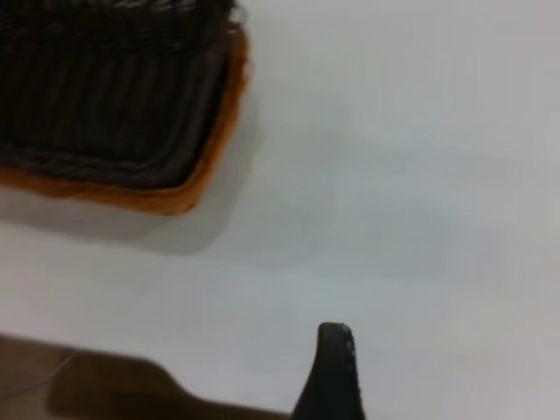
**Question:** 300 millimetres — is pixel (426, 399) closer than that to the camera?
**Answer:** No.

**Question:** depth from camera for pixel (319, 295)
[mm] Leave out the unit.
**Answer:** 535

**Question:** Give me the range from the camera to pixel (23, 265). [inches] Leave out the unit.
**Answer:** 21.7

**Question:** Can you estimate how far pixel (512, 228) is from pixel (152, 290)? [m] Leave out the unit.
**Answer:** 0.376

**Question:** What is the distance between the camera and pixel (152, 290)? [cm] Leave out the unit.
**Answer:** 54.0

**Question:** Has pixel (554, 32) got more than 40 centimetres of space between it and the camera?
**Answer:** Yes.

